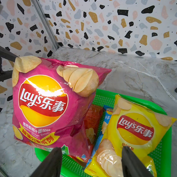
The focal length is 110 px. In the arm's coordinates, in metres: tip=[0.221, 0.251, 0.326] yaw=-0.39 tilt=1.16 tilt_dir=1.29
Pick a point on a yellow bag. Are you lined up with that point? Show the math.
Yellow bag: pixel (134, 128)
Spot straight below the gripper: (110, 170)
Gap right in the picture ≈ 0.066 m
Gap up in the picture ≈ 0.075 m
Picture right, in the arm's axes = (cos(yaw), sin(yaw)) = (cos(-0.39), sin(-0.39)) = (0.925, -0.380)
Picture up, in the arm's axes = (-sin(yaw), cos(yaw)) = (0.380, 0.925)
Move = gap right × picture right + gap up × picture up = 0.066 × (0.925, -0.380) + 0.075 × (0.380, 0.925) = (0.090, 0.044) m
Goal = tip + move = (0.221, 0.251) + (0.090, 0.044) = (0.311, 0.295) m
Distance to move = √(0.090² + 0.044²) = 0.100 m
Lined up (within 0.02 m)? 0.100 ≥ 0.02, so no
